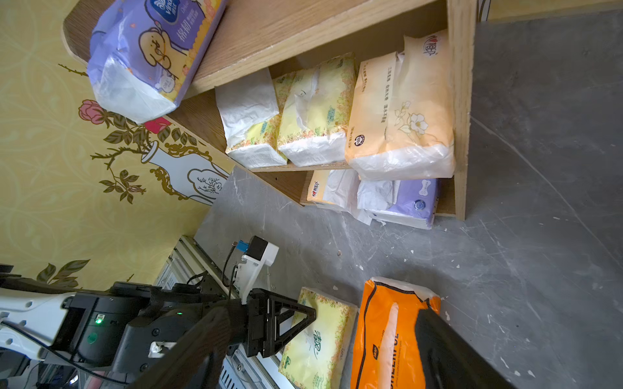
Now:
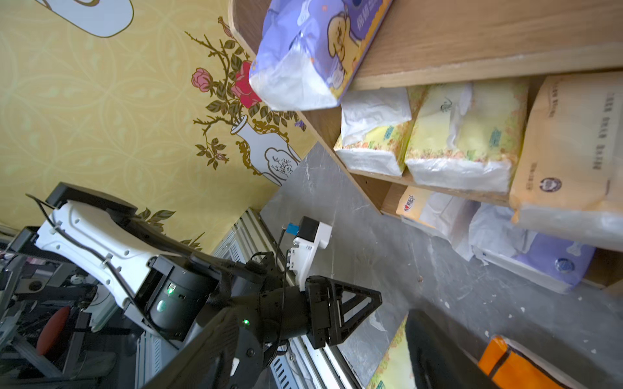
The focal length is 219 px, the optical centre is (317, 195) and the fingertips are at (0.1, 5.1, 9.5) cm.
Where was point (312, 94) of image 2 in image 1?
[151, 101]
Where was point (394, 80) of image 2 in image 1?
[217, 78]
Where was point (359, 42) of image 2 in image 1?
[186, 52]
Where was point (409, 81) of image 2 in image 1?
[227, 77]
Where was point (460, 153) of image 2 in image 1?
[311, 132]
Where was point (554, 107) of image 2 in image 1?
[364, 84]
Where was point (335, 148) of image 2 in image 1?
[226, 152]
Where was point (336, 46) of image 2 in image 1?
[154, 56]
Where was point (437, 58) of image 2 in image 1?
[237, 56]
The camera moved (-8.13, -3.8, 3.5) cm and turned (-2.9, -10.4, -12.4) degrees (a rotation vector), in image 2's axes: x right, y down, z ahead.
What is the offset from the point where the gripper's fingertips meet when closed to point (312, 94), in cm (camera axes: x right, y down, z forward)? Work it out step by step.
In image 1: (151, 101)
Lens distortion: small
Without the rotation = (151, 101) rotated by (2.9, 10.4, 12.4) degrees = (225, 71)
Parallax in x = 225 - 312 = -87 px
Pixels from centre = 225 - 317 = -92 px
Depth = (focal length * move right - pixels from centre * move ahead) / parallax = (219 * (-8.13) - (-92) * 3.5) / (-87) = (-1780.47 - (-322)) / (-87) = -1458.47 / (-87) = 16.8 cm
Right of the camera: about -0.4 cm
Down from the camera: about -7.2 cm
Offset = (right, down, depth) - fingertips = (-0.4, -7.2, 16.8) - (0.1, 5.1, 9.5) = (-0.5, -12.3, 7.3) cm
Between the fingers? no
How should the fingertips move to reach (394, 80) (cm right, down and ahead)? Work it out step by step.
In image 1: (217, 78)
Lens distortion: small
Without the rotation = (217, 78) rotated by (2.9, 10.4, 12.4) degrees = (287, 56)
Parallax in x = 287 - 394 = -107 px
Pixels from centre = 287 - 317 = -30 px
Depth = (focal length * move right - pixels from centre * move ahead) / parallax = (219 * (-8.13) - (-30) * 3.5) / (-107) = (-1780.47 - (-105)) / (-107) = -1675.47 / (-107) = 15.7 cm
Right of the camera: about 5.4 cm
Down from the camera: about -7.7 cm
Offset = (right, down, depth) - fingertips = (5.4, -7.7, 15.7) - (0.1, 5.1, 9.5) = (5.3, -12.8, 6.2) cm
Between the fingers? no
